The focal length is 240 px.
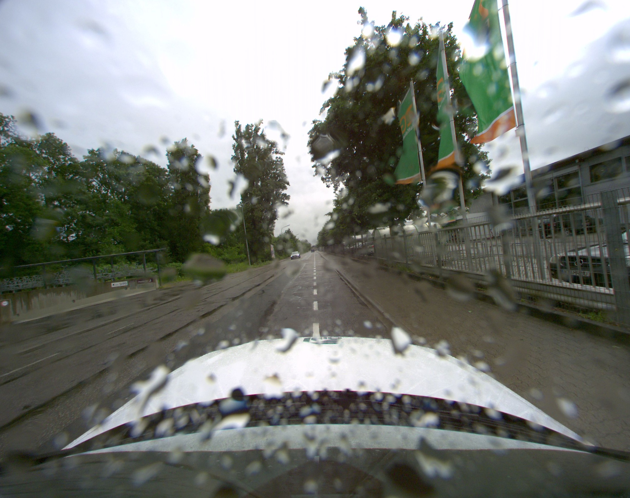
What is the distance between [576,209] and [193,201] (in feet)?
177

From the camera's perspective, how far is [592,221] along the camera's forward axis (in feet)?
10.1

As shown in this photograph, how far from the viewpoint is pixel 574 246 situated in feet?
11.6

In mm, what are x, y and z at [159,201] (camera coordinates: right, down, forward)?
(-28259, -8018, 41539)

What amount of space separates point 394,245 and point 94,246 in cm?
4337

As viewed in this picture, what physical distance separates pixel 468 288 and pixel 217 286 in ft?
42.3

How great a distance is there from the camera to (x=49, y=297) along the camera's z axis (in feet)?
57.0

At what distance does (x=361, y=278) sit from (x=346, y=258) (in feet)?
52.7

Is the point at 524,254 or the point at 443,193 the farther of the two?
the point at 443,193

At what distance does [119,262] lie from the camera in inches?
1239

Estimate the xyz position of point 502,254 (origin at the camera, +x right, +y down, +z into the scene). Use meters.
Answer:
(3.54, 0.13, 4.56)

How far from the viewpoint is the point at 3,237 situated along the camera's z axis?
75.5ft

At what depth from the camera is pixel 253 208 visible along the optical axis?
4511 centimetres

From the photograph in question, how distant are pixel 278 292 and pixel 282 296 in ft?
2.83

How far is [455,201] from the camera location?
498 inches

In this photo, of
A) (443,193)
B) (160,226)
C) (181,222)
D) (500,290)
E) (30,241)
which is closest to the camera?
(500,290)

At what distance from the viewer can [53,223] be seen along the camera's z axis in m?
28.5

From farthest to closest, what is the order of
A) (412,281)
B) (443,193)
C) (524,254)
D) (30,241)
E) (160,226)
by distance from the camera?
1. (160,226)
2. (30,241)
3. (443,193)
4. (412,281)
5. (524,254)

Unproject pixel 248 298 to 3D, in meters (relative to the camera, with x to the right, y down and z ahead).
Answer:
(-2.40, 1.69, 7.98)

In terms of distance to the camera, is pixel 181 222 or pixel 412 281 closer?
pixel 412 281

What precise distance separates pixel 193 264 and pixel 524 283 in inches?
2098

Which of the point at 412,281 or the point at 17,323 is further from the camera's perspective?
the point at 17,323

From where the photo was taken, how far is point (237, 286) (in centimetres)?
1231
